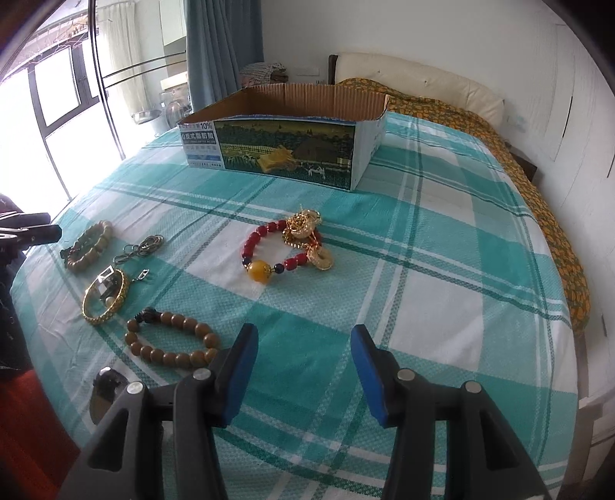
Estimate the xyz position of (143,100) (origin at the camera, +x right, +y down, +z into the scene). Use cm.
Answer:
(-205.8, -214.0, 195.6)

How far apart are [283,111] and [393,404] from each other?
486 millimetres

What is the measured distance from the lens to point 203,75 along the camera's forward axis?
4.060 feet

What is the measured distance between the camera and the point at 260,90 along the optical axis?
37.2cm

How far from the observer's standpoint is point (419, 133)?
1.384ft

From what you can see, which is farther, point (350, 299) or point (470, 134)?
point (470, 134)

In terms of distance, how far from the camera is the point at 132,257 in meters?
0.208

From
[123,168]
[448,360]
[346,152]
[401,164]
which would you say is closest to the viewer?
[448,360]

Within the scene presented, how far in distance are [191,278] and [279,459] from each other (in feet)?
0.512

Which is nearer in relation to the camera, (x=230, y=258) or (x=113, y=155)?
(x=230, y=258)

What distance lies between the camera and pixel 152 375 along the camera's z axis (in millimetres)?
132

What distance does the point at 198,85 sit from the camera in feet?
4.211

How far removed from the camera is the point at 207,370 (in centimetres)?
7.7

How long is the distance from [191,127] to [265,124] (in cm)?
13.1

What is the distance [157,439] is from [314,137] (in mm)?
268

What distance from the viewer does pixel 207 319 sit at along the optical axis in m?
0.163

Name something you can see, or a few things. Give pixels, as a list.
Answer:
- red bracelet (292, 246)
- brown bead bracelet (173, 342)

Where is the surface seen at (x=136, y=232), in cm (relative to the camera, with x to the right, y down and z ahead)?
(-20.5, -4.1, 23.6)
